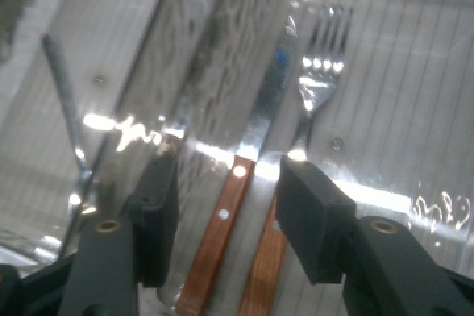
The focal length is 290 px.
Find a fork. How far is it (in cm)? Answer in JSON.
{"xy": [324, 55], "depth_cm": 19.5}
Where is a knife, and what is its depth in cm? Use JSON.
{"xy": [203, 271], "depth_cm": 16.7}
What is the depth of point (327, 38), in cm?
19.7
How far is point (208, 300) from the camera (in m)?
0.167
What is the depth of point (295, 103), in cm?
18.9
